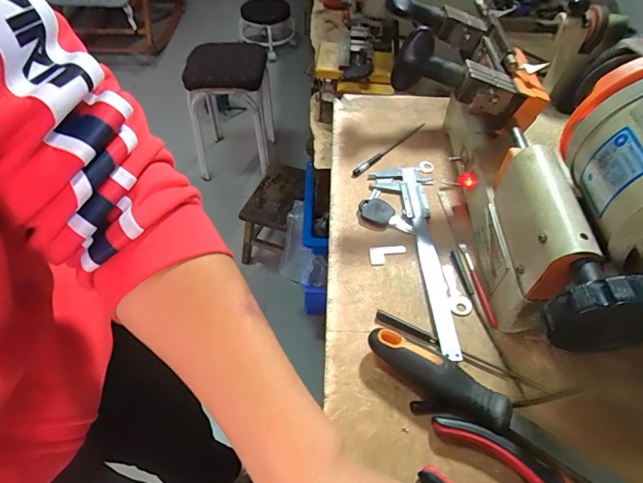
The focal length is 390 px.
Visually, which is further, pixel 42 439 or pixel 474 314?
pixel 474 314

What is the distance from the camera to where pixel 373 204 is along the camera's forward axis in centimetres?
40.8

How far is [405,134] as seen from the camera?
0.49 metres

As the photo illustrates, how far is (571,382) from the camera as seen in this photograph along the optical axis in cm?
30.3

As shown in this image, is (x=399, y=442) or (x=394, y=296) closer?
(x=399, y=442)

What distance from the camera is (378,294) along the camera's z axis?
0.35 metres

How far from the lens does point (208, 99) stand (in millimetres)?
1594

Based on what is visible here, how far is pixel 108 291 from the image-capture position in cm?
21.8

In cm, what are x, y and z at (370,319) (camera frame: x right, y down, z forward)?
(4.2, 6.7, 33.4)

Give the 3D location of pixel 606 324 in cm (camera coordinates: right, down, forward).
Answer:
(15.6, 4.6, 21.6)

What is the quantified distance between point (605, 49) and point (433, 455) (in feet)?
1.44

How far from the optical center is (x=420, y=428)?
11.09 inches

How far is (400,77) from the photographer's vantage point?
0.35 meters

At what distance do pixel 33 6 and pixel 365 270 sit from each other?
0.944 feet

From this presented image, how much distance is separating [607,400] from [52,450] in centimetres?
39.2

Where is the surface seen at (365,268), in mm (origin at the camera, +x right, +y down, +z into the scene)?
(41, 25, 369)

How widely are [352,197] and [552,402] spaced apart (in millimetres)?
254

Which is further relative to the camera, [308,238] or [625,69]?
[308,238]

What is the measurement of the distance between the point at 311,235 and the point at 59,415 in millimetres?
706

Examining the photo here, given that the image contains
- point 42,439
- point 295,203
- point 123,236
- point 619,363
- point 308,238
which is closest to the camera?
point 123,236

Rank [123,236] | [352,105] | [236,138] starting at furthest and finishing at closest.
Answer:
[236,138] → [352,105] → [123,236]

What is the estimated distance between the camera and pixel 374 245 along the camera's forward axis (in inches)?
15.32

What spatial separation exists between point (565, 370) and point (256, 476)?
0.25 meters
